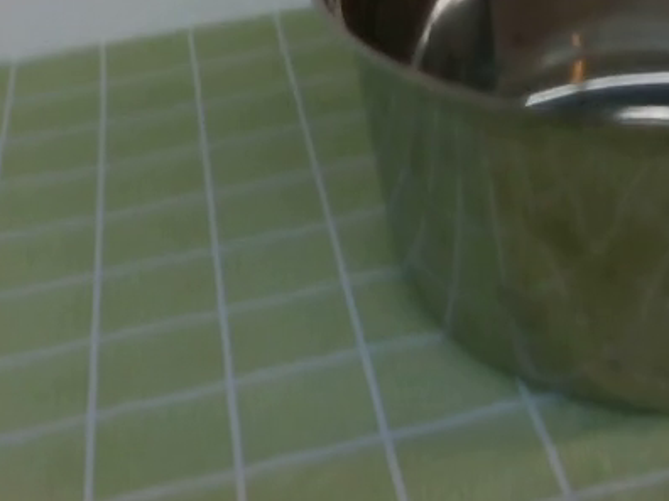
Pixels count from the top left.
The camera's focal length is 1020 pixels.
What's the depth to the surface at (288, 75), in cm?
The range from the camera to the surface at (288, 75) is 50.9cm.
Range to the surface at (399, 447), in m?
Looking through the camera, the surface at (399, 447) is about 0.319m away.
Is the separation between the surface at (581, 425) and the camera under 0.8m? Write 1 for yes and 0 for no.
1
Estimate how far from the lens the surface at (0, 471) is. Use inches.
The surface at (0, 471) appears at a camera distance of 13.5in.
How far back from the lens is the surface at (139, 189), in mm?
The range from the camera to the surface at (139, 189) is 454mm.
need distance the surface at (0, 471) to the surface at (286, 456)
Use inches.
The straight-line distance between the surface at (0, 471) and the surface at (286, 456) is 3.7in.
